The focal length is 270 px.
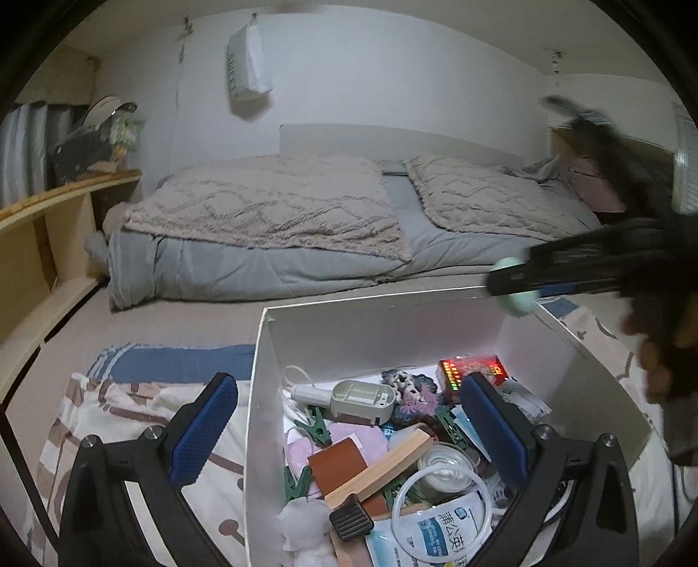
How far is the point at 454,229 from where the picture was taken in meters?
0.676

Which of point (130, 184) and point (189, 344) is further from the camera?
point (130, 184)

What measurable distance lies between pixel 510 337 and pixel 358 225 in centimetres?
41.4

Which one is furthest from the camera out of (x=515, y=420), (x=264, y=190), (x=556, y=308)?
(x=264, y=190)

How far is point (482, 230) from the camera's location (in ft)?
2.248

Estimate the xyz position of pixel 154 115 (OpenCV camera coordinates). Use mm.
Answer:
(-719, -689, 627)

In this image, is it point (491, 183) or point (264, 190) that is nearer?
point (264, 190)

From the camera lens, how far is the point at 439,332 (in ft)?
1.014

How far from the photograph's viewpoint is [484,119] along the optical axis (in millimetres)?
895

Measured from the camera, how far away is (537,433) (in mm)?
60

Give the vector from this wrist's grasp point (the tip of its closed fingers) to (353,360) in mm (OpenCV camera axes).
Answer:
(8, 36, 172)

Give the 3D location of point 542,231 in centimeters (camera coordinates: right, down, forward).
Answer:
(65.5, -22.5, 70.4)

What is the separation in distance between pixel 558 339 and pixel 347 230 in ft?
1.577

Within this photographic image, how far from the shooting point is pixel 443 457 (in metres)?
0.188

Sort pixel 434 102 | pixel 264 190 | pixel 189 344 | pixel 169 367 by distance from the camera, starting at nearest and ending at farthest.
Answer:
pixel 169 367
pixel 189 344
pixel 264 190
pixel 434 102

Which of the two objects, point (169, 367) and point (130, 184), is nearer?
point (169, 367)

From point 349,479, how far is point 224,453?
0.450 ft

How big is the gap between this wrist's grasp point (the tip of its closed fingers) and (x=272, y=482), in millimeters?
119

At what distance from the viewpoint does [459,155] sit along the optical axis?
95.3 centimetres

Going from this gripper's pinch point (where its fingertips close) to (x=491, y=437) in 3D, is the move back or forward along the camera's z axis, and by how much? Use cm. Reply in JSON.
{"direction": "back", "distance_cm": 5.5}

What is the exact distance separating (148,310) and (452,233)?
77.0 centimetres

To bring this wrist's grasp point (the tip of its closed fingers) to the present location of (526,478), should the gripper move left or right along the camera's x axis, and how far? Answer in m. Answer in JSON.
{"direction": "right", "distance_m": 0.051}

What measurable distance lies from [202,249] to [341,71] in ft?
2.668

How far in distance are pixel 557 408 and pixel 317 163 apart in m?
0.820

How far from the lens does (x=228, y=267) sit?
51.8 cm

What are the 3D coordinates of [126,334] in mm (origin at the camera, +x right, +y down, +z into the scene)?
(-424, 68, 384)

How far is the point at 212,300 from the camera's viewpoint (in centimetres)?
52.3
